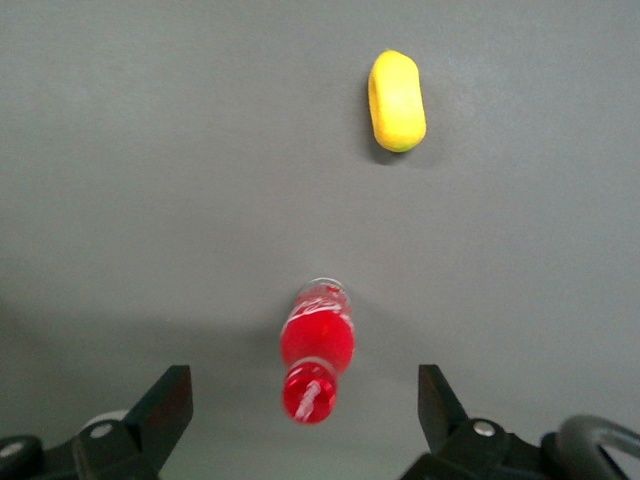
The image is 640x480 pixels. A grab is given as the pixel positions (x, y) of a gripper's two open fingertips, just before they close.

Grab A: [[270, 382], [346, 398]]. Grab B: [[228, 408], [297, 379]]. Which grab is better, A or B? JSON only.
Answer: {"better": "A", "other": "finger_hits_object"}

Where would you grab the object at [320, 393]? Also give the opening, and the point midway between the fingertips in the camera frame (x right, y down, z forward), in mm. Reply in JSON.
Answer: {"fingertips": [[269, 370], [354, 379]], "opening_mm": 48, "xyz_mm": [-7, 76, 217]}

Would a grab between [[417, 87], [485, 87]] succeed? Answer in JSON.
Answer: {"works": false, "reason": "finger_hits_object"}

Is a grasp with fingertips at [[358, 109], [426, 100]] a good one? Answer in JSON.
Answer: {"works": true}

